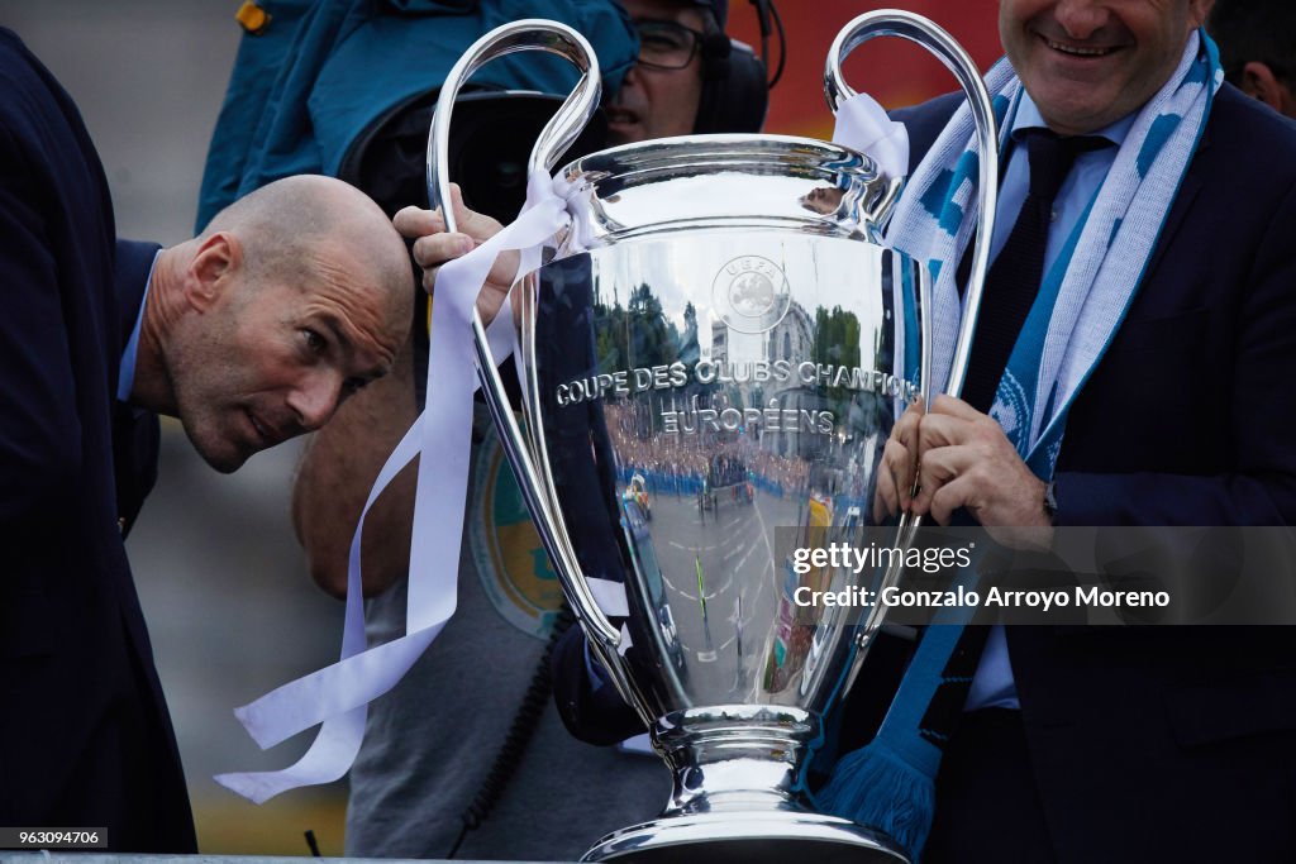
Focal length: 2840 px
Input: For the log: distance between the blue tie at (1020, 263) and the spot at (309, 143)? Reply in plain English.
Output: The distance separating the blue tie at (1020, 263) and the spot at (309, 143) is roughly 0.90 m.
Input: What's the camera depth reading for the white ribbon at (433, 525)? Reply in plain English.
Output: The white ribbon at (433, 525) appears at a camera distance of 2.39 m.
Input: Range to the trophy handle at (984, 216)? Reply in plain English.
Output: Looking through the camera, the trophy handle at (984, 216) is about 2.42 m away.
